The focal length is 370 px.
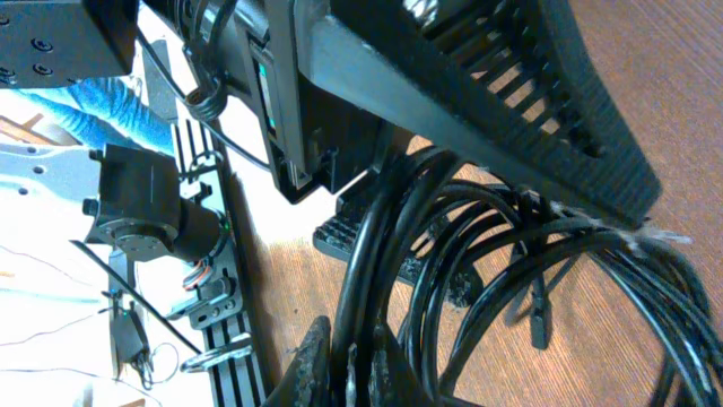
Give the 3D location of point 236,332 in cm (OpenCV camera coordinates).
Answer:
(-12.8, 13.7, 38.4)

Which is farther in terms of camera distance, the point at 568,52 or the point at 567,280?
the point at 567,280

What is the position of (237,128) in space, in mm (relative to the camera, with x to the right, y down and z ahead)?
(-168, -104, 512)

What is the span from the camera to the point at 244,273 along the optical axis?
417 millimetres

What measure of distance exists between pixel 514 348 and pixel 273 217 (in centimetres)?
28.9

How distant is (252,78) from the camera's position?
10.6 cm

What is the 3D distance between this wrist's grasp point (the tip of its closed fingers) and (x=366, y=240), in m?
0.026

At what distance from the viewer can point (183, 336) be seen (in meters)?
0.405

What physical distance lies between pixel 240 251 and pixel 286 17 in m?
0.384

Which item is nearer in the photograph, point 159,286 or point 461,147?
point 461,147

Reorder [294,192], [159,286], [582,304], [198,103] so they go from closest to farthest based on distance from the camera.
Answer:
[198,103] → [294,192] → [582,304] → [159,286]

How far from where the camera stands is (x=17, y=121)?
131.5cm

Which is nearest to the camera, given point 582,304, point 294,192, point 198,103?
point 198,103

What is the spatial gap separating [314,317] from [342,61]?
0.346m

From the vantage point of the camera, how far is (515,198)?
0.510 ft

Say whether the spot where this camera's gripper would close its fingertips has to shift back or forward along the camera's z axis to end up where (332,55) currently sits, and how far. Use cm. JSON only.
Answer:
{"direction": "back", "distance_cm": 2.4}

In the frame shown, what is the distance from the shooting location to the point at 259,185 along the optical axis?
465mm

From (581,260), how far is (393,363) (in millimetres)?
314

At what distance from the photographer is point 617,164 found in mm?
77

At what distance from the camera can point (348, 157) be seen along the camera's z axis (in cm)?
15.9

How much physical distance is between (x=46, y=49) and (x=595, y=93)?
183 mm

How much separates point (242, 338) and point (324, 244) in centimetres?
25.6

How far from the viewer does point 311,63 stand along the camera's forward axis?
75mm

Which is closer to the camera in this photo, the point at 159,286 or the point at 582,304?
the point at 582,304

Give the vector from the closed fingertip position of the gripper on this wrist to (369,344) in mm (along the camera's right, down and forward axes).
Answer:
(3, -1, -7)

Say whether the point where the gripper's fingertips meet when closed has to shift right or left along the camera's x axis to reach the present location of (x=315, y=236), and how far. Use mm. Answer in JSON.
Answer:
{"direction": "left", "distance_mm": 20}

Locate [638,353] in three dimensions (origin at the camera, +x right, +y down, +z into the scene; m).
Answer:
(0.219, 0.118, 0.284)
